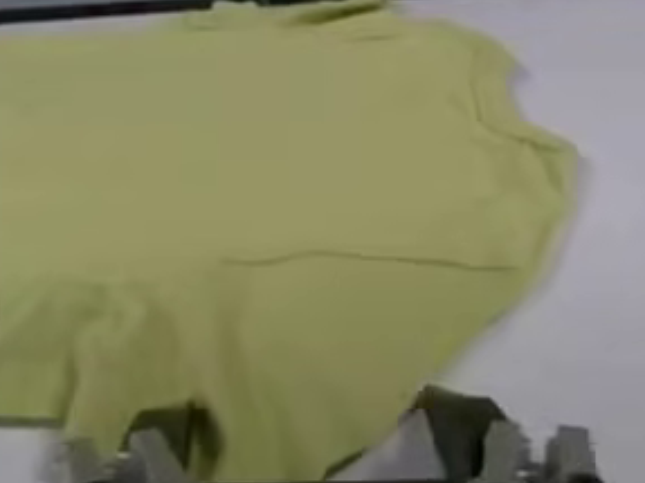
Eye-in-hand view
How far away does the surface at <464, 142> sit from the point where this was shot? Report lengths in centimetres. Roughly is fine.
The camera is 40 centimetres from the surface at <464, 142>.
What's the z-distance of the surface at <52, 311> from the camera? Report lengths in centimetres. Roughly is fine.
Looks like 28 centimetres.
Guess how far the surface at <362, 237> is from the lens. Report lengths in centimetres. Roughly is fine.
The surface at <362, 237> sits about 33 centimetres away.
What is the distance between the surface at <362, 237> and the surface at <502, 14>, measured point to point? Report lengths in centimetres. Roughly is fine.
roughly 35 centimetres
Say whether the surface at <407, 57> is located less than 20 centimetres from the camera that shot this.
no
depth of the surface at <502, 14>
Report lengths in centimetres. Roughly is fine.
I'd say 60 centimetres.
